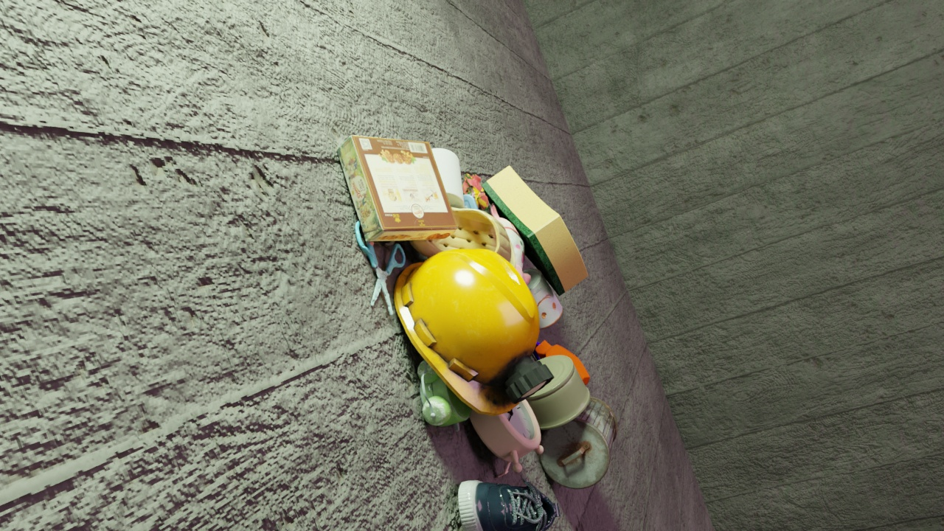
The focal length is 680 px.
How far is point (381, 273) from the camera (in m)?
0.92
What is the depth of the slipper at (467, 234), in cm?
108.0
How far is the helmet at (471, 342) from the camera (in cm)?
94.1
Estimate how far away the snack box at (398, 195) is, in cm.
95.1
